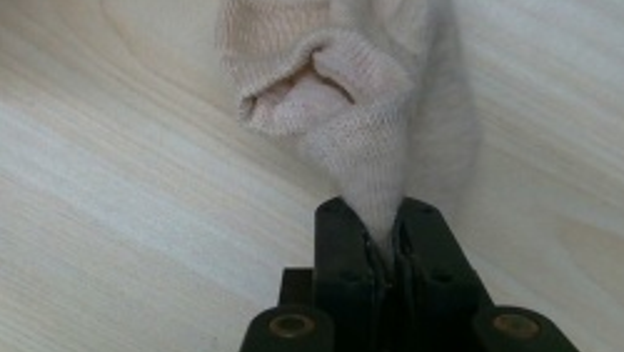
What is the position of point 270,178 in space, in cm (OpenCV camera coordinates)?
(-1.2, 0.1, 16.3)

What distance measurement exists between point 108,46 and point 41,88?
2.5 cm

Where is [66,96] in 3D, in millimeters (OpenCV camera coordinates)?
(-74, -24, 167)

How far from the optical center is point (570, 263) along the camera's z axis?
15.7 centimetres

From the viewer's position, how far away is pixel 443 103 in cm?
15.0

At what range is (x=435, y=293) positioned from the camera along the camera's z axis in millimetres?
76

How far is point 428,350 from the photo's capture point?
77 mm

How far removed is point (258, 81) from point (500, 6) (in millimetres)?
74

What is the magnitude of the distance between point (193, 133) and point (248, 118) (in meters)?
0.036

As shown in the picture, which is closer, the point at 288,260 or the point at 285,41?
the point at 285,41

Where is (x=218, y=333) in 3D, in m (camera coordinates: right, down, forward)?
(-0.029, 0.050, 0.169)

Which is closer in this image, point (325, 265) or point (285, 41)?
point (325, 265)

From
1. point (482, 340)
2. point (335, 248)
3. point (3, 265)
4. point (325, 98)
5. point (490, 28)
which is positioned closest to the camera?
point (482, 340)

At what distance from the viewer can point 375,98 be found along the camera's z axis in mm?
113

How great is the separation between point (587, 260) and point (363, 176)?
0.089 meters

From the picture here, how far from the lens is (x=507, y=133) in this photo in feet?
0.510

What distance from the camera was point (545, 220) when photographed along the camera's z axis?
15.7cm

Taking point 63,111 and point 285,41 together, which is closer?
point 285,41

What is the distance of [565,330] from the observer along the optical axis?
0.159 metres

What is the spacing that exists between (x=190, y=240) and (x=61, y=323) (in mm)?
52

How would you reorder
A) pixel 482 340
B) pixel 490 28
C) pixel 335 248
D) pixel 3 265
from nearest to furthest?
pixel 482 340 < pixel 335 248 < pixel 490 28 < pixel 3 265

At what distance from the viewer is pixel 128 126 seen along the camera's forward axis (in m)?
0.166
